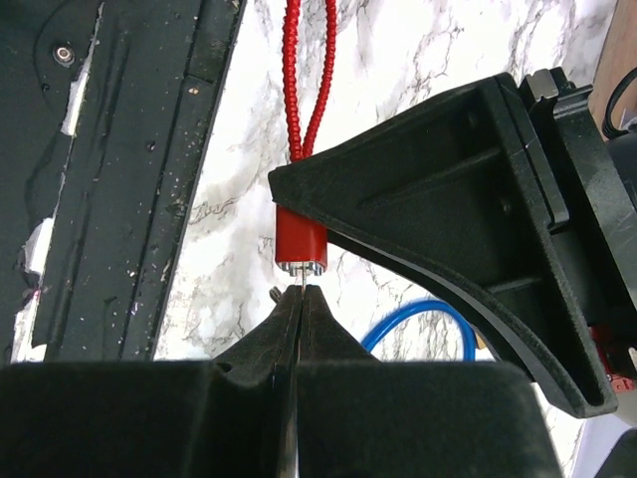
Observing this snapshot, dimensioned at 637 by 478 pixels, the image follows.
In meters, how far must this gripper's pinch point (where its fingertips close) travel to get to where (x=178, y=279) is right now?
0.196

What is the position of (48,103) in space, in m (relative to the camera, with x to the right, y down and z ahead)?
(-0.180, -0.091, 0.254)

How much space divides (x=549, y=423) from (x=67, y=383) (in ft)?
2.435

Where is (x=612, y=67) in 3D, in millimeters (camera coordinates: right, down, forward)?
(396, -236, 524)

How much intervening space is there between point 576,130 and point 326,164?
0.078m

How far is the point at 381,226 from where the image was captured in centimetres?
13.2

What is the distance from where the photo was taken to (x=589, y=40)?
51.1cm

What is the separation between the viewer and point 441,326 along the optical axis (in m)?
0.459

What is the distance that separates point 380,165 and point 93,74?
9.29 inches

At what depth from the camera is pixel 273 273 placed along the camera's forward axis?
1.146 feet

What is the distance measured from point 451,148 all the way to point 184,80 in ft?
0.787

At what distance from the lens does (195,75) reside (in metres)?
0.299

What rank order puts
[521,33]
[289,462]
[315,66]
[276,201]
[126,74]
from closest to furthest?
[289,462] < [276,201] < [126,74] < [315,66] < [521,33]

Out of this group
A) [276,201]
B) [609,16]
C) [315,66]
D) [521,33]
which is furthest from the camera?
[609,16]

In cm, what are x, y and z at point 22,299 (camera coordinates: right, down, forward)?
(-20.4, 4.0, 26.4)

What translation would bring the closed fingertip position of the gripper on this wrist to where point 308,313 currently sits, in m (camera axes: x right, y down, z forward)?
(0.002, 0.000, -0.040)

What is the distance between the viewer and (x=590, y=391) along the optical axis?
4.01 inches

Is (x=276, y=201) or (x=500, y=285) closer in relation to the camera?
(x=500, y=285)

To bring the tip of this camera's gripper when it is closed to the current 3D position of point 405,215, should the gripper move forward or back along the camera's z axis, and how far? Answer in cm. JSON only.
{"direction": "back", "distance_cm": 1.8}

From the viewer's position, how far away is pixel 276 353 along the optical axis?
8.2cm

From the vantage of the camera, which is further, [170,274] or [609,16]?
[609,16]

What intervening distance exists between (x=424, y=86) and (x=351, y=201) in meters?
0.313

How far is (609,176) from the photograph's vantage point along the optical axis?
108mm

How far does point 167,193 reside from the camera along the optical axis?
0.302 metres

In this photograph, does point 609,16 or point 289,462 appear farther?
point 609,16

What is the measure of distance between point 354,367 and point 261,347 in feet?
0.183

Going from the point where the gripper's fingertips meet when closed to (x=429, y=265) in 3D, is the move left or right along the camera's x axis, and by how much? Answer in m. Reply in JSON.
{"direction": "right", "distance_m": 0.039}
